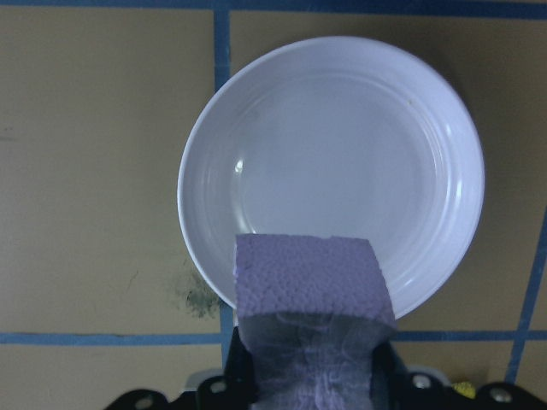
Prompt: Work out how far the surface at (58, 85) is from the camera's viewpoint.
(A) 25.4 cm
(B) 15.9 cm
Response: A

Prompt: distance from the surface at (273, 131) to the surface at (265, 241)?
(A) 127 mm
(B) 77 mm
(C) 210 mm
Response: A

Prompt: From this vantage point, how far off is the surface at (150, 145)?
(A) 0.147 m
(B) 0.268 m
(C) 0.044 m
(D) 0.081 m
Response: B

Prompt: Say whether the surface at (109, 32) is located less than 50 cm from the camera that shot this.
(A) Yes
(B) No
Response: A

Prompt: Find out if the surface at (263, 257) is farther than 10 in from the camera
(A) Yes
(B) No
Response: B

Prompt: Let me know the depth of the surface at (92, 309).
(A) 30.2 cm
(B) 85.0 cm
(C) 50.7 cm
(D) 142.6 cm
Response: A

